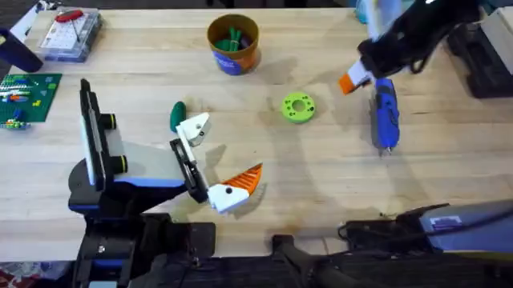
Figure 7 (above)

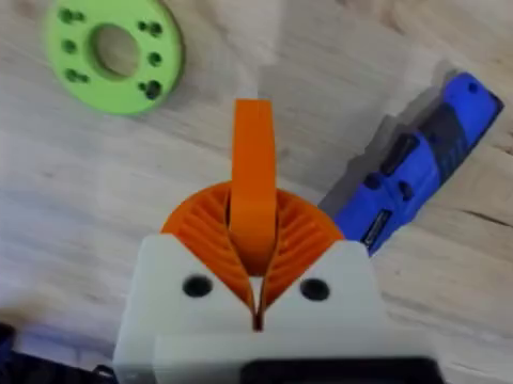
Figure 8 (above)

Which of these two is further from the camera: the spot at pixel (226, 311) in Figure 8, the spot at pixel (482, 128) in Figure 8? the spot at pixel (482, 128) in Figure 8
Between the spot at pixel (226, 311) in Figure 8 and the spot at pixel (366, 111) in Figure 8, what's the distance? about 9.7 in
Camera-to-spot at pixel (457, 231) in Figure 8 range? about 14.6 in
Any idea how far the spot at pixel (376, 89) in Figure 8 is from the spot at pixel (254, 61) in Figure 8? about 3.8 in
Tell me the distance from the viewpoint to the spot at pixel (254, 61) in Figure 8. about 11.4 in
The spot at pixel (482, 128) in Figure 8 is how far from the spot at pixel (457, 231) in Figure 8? about 4.8 in
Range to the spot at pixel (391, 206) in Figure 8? about 12.0 in
